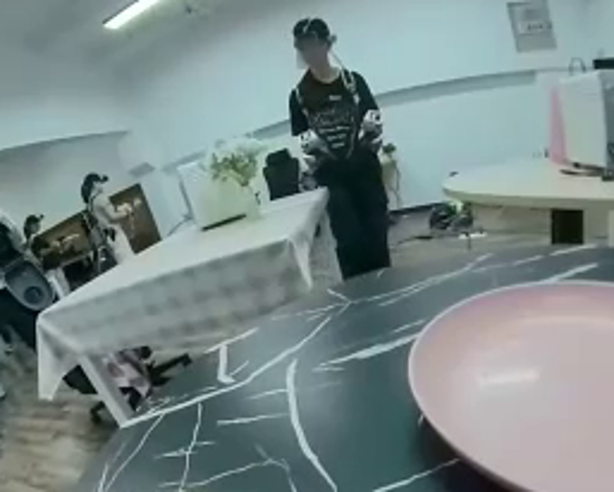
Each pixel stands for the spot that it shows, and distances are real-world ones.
**Can you estimate how far pixel (51, 435) is from pixel (455, 170)?**
4.58 m

**Can you estimate how far pixel (206, 187) is from pixel (393, 359)?**
1.25 m

**Can you estimate how far pixel (17, 352) is from pixel (393, 149)?**
5.36 m

**Work out how far pixel (51, 435) is from the camera's viewpoint.**
1.64 m

